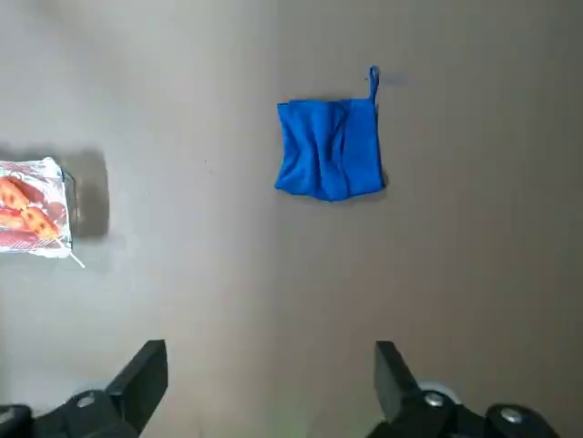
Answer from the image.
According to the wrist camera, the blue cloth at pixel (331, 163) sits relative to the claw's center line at 9.6 centimetres up.
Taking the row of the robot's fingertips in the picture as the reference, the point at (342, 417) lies below it.
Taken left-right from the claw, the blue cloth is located 6.5 centimetres right.
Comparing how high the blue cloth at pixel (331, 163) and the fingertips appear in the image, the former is higher.
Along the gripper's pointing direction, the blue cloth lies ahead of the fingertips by 39.5 centimetres.
